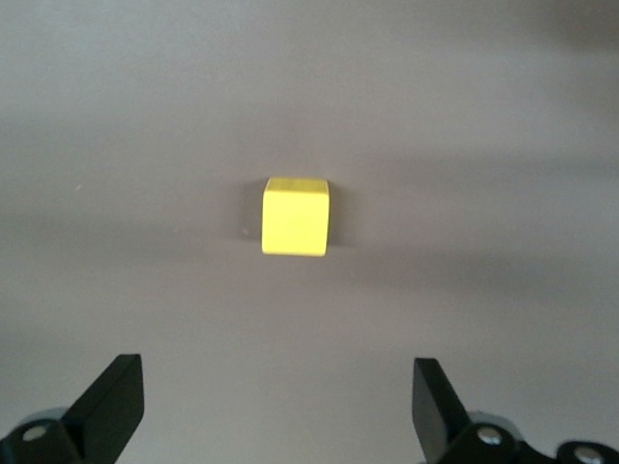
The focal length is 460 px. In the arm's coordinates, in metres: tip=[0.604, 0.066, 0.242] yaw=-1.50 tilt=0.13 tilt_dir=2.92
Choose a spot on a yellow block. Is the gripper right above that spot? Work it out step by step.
Yellow block: at (298, 202)
Spot straight below the gripper: (304, 220)
Error right in the picture: about -0.005 m
Error up in the picture: about 0.013 m
Picture right, in the arm's axes = (cos(yaw), sin(yaw)) = (cos(-1.50), sin(-1.50)) = (0.071, -0.997)
Picture up, in the arm's axes = (-sin(yaw), cos(yaw)) = (0.997, 0.071)
Move = error right * picture right + error up * picture up = -0.005 * (0.071, -0.997) + 0.013 * (0.997, 0.071) = (0.013, 0.006) m
Target = tip + move = (0.604, 0.066) + (0.013, 0.006) = (0.617, 0.072) m
Distance to move = sqrt(0.013^2 + 0.006^2) = 0.014 m
Lined up (within 0.02 m)? 0.014 < 0.02, so yes
